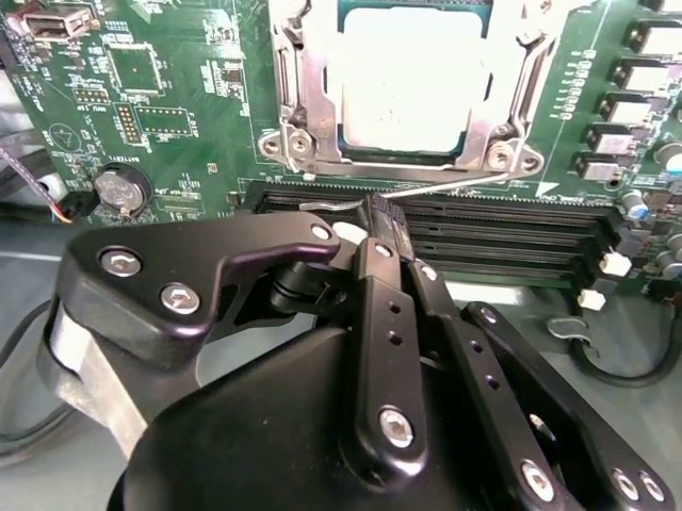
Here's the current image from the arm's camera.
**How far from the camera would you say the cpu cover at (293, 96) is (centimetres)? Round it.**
14

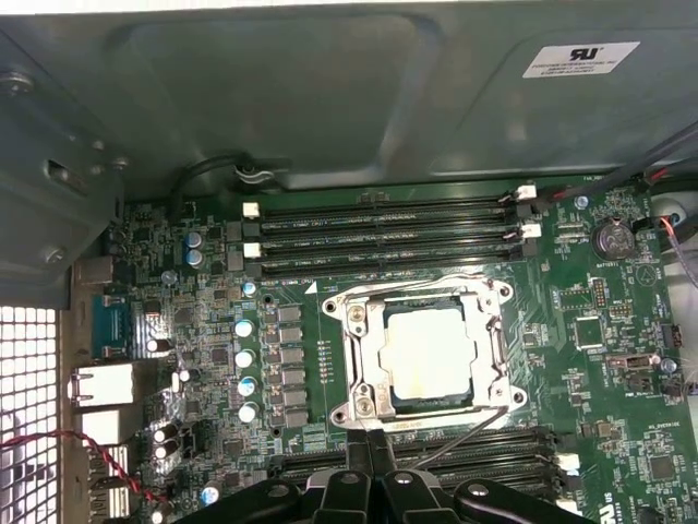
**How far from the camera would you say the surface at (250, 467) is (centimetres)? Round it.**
21

